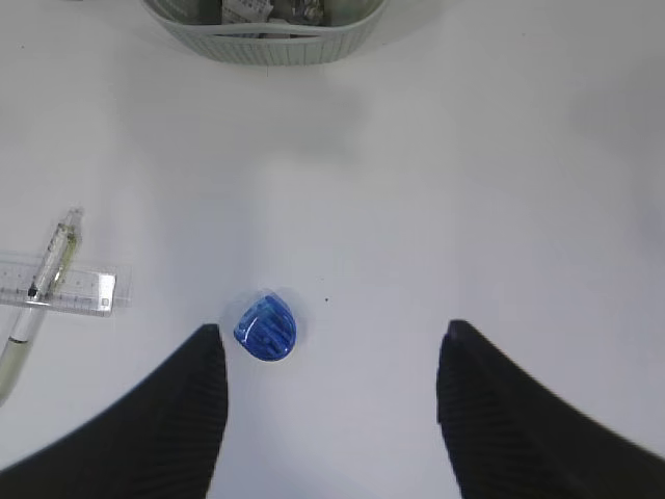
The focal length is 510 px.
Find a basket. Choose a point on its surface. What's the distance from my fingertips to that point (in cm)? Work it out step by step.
Where the fingertips would meet: at (329, 337), depth ≈ 12.1 cm
Basket: at (324, 44), depth ≈ 30.0 cm
Forward = object depth - fingertip depth = 30.0 - 12.1 = 17.9 cm
Right of the fingertips ≈ -0.5 cm
Down from the fingertips ≈ -13.4 cm
Straight-line distance = √(forward² + right² + down²) = √(17.9² + (-0.5)² + (-13.4)²) = 22.4 cm
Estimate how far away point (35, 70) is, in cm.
36.8
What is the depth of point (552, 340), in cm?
37.2
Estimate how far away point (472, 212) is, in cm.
37.4
